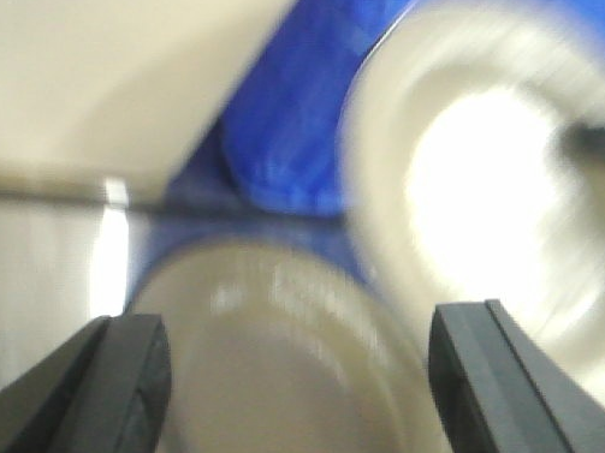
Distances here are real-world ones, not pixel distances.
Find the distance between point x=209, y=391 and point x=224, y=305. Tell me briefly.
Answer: Estimated: 5.8 cm.
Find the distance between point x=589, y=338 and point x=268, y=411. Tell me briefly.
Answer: Estimated: 17.6 cm.
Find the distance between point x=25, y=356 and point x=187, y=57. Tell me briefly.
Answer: Estimated: 18.8 cm.
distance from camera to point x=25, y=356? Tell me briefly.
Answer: About 32.2 cm from the camera.
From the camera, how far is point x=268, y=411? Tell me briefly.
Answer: 35.0 cm, roughly.
